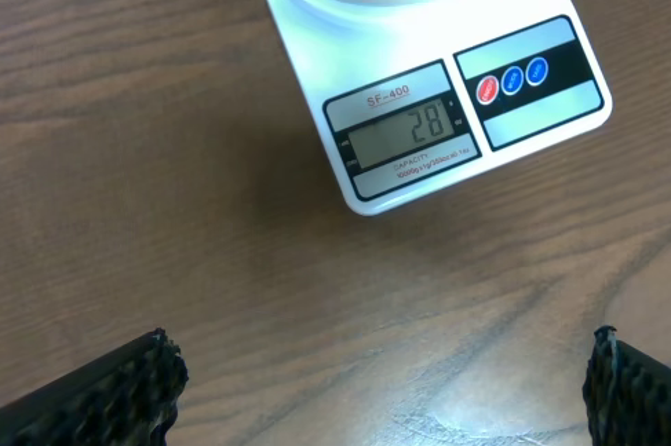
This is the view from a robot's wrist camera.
Ignoring left-right and up-down, how far ahead of the fingers along the gripper's axis is the scale near column 536, row 76?
Answer:
17.3 centimeters
Looking at the image, is the scale near column 536, row 76 situated on the gripper's left or right?
Answer:
right
Which way, up or down in its own camera frame, should the end effector shift to point directly at the scale near column 536, row 76?
Answer:
up
